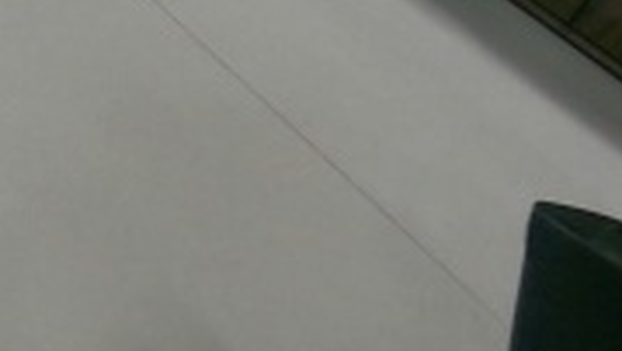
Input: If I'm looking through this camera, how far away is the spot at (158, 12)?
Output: roughly 191 mm
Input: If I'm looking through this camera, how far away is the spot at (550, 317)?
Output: roughly 95 mm
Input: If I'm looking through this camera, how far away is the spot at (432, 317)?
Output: roughly 160 mm
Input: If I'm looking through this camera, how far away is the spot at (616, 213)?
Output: roughly 194 mm
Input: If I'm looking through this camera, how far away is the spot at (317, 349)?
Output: roughly 147 mm
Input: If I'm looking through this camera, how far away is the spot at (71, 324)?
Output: roughly 134 mm
